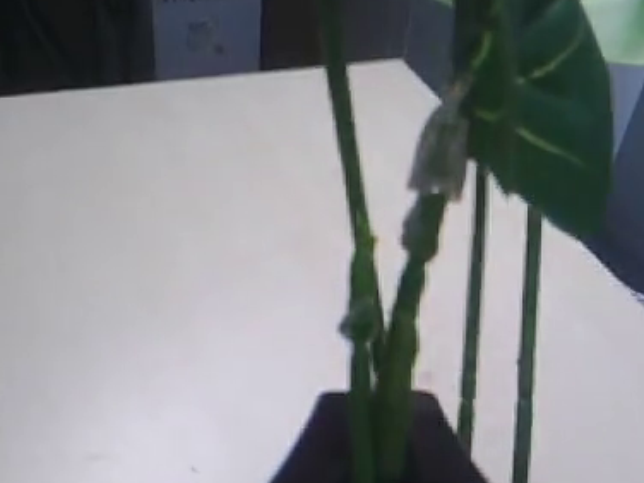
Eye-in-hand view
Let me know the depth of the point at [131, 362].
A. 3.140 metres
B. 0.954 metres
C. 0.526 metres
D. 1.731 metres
C
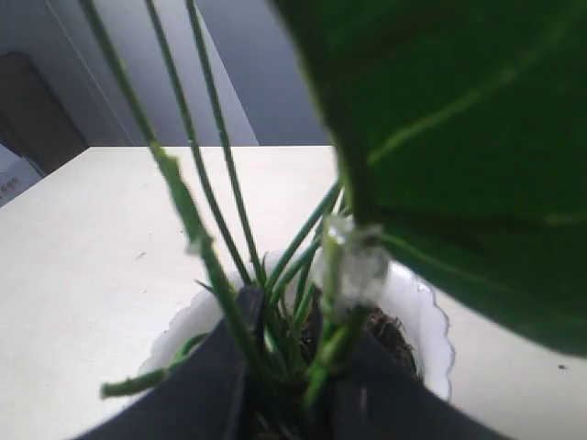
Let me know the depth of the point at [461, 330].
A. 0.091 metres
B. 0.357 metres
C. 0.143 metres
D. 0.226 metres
D
